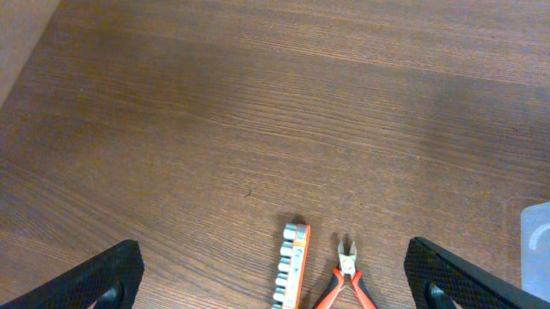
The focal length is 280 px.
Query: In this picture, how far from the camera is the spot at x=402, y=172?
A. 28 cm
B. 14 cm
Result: A
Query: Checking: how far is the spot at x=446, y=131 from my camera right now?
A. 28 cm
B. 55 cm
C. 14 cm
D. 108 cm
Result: A
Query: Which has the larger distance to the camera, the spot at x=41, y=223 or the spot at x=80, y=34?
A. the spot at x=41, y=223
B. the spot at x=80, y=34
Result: B
